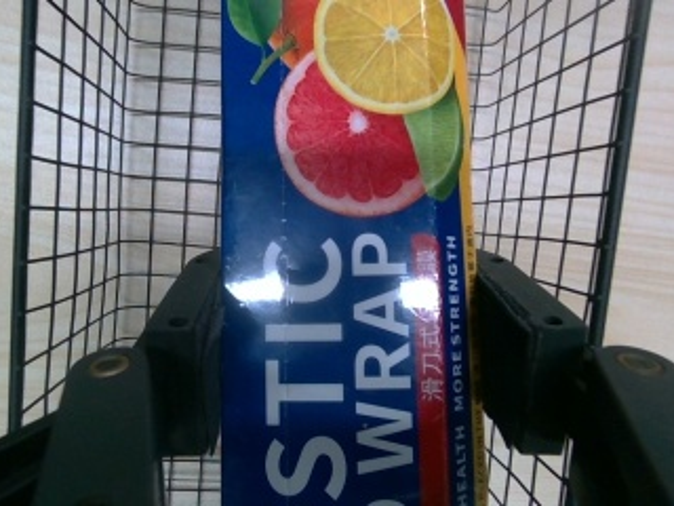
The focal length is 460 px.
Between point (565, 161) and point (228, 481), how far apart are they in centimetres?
19.1

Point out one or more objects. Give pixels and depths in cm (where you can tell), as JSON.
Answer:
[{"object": "long blue plastic wrap box", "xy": [344, 315], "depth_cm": 8.1}, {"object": "wire basket", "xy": [97, 178]}]

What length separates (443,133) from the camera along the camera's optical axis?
86 mm

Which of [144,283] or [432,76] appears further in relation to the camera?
[144,283]

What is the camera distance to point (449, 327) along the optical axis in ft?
0.271

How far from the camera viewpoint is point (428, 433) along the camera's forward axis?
0.262ft

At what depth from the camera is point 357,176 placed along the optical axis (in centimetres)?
8.3

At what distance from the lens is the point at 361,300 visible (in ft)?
0.268

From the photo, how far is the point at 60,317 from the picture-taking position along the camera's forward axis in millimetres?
175

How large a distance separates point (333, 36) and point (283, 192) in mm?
30

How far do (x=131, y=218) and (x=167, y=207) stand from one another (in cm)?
1.5

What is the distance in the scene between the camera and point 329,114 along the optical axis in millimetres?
84

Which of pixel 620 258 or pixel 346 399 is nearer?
pixel 346 399

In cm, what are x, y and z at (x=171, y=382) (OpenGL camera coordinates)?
(-2.6, -2.0, -6.9)

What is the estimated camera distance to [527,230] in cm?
20.6

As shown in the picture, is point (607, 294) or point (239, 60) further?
point (607, 294)

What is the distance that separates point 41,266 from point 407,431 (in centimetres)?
16.0

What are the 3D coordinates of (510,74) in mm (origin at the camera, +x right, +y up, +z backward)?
(73, 75, -198)
